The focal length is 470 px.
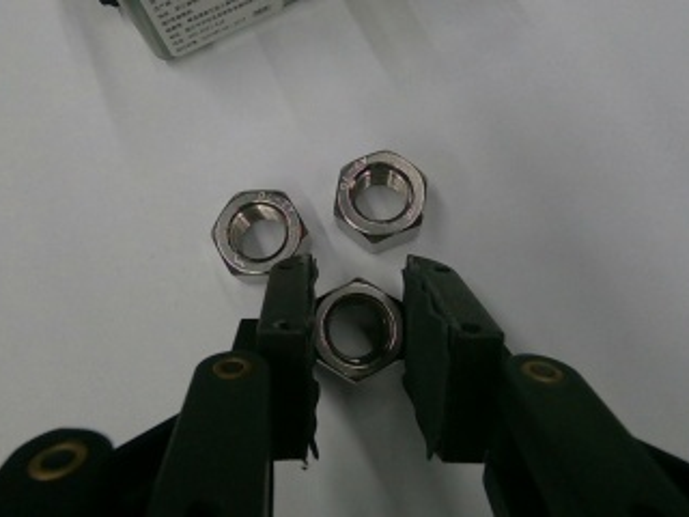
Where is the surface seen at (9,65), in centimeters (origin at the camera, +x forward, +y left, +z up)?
(13.8, 10.5, 6.0)

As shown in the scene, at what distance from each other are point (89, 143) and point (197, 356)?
0.232 feet

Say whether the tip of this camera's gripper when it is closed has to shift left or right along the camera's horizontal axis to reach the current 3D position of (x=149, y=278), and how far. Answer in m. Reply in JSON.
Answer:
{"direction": "left", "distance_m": 0.053}

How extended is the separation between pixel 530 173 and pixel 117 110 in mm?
117

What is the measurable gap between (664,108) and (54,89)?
0.564ft

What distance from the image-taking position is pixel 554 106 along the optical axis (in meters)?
0.129

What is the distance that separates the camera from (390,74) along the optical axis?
13.3cm

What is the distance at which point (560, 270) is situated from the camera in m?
0.118

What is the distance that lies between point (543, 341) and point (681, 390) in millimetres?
31

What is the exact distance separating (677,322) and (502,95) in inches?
2.77

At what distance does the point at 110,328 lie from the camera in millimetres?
118

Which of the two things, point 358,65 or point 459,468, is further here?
point 358,65

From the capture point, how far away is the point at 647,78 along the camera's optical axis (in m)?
0.130

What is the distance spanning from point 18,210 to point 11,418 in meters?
0.057

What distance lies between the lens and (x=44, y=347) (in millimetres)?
117

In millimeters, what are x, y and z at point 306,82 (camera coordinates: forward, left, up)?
(133, 11, 50)

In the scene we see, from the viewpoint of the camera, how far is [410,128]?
0.129 meters

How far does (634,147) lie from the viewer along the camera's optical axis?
12.5 cm

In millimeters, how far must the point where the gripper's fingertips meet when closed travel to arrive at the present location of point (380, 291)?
20

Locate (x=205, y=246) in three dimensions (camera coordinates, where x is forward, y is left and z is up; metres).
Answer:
(0.122, 0.037, 0.003)

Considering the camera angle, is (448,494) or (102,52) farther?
(102,52)

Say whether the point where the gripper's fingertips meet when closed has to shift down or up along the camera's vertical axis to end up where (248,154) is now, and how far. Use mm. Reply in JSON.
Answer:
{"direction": "up", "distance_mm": 35}

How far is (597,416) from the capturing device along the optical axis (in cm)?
5.7

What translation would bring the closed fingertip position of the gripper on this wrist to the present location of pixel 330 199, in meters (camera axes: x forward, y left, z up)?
(0.012, 0.005, 0.022)
